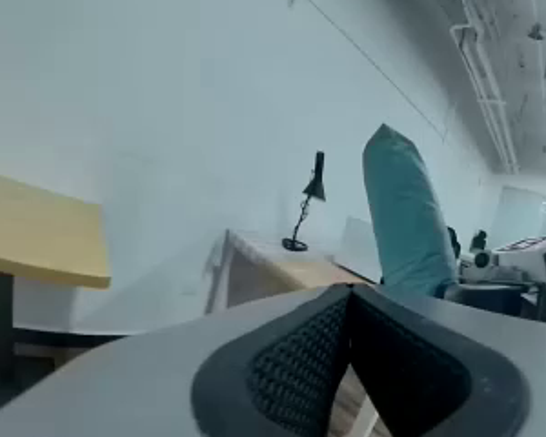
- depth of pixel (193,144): 130 cm.
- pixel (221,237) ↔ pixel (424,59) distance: 252 cm.
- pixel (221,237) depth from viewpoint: 156 cm.
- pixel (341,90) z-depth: 167 cm.
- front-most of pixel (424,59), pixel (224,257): Pixel (224,257).
